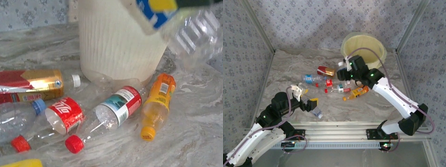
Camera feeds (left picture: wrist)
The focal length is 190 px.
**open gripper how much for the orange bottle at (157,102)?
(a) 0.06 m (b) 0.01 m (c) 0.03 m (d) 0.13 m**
(a) 0.06 m

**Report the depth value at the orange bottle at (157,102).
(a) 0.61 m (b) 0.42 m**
(b) 0.42 m

